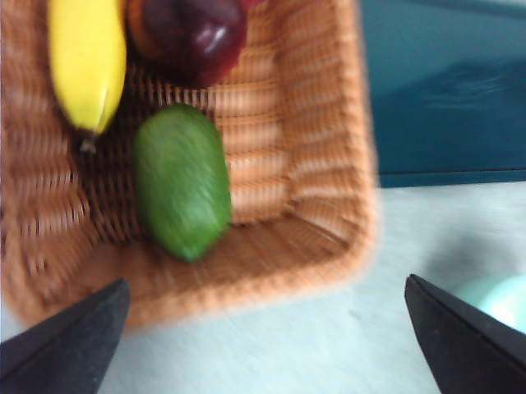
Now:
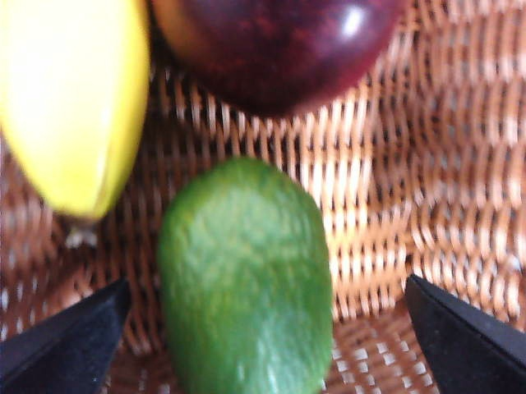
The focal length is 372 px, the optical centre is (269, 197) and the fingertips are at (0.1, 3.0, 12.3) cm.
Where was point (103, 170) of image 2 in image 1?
[103, 105]
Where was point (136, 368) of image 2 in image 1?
[117, 251]
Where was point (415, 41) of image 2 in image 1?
[276, 57]
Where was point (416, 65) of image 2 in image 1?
[278, 71]
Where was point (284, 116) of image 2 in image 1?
[202, 95]
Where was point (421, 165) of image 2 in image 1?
[285, 127]
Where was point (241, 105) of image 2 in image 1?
[174, 80]
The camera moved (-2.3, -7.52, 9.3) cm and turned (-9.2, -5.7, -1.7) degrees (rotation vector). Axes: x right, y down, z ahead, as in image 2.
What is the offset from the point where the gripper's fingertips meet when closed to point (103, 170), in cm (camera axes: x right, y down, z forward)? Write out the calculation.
Same point in image 1: (103, 105)
Lens distortion: small
Without the rotation = (103, 105) rotated by (9.2, 5.7, 1.7) degrees = (142, 39)
Disparity in y = 39 - 170 = -131 px
Pixels from centre = 39 - 197 = -158 px
Depth = (focal length · move down - pixels from centre · move ahead) / disparity = (372 · (-7.52) - (-158) · 9.3) / (-131) = (-2797.44 - (-1469.4)) / (-131) = -1328.04 / (-131) = 10.1 cm
Right of the camera = (x - centre x) · depth / focal length = (103 - 269) · 10.1 / 372 = -4.5 cm
Down from the camera = (y - centre y) · depth / focal length = (170 - 197) · 10.1 / 372 = -0.7 cm
From the fingertips = (right, down, depth) - fingertips = (-4.5, -0.7, 10.1) - (0.1, 3.0, 12.3) = (-4.6, -3.7, -2.2) cm
Would closing now pinch that exact spot? no
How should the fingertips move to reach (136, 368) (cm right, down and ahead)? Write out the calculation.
Same point in image 1: (117, 251)
Lens distortion: small
Without the rotation = (117, 251) rotated by (9.2, 5.7, 1.7) degrees = (159, 186)
Disparity in y = 186 - 368 = -182 px
Pixels from centre = 186 - 197 = -11 px
Depth = (focal length · move down - pixels from centre · move ahead) / disparity = (372 · (-7.52) - (-11) · 9.3) / (-182) = (-2797.44 - (-102.3)) / (-182) = -2695.14 / (-182) = 14.8 cm
Right of the camera = (x - centre x) · depth / focal length = (136 - 269) · 14.8 / 372 = -5.3 cm
Down from the camera = (y - centre y) · depth / focal length = (368 - 197) · 14.8 / 372 = 6.8 cm
From the fingertips = (right, down, depth) - fingertips = (-5.3, 6.8, 14.8) - (0.1, 3.0, 12.3) = (-5.4, 3.8, 2.5) cm
Would closing now pinch that exact spot? no
